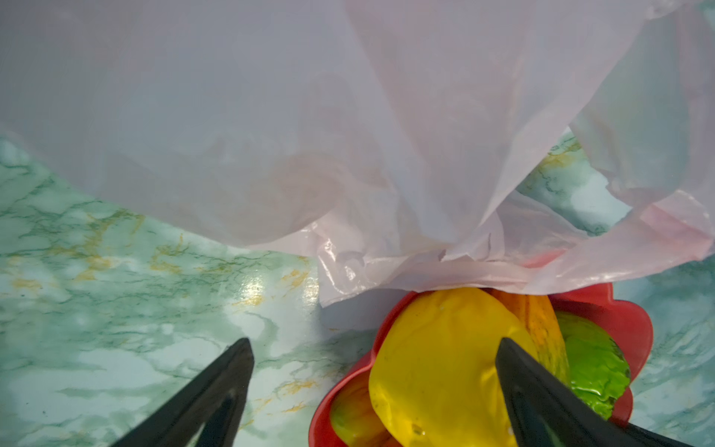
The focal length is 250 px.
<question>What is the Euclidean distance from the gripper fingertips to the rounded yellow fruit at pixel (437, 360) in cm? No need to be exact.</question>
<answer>4cm</answer>
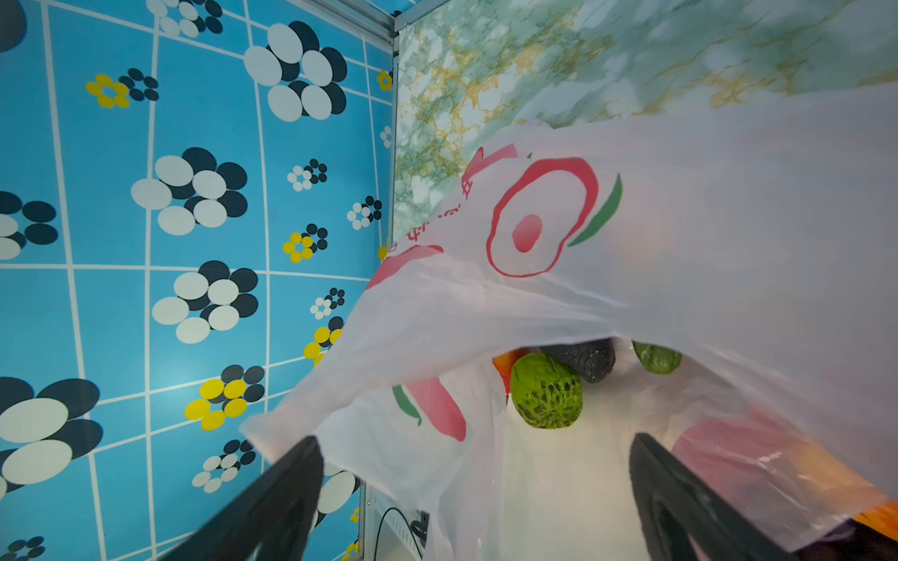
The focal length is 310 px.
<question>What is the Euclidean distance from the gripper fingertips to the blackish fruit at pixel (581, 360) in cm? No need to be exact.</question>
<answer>21cm</answer>
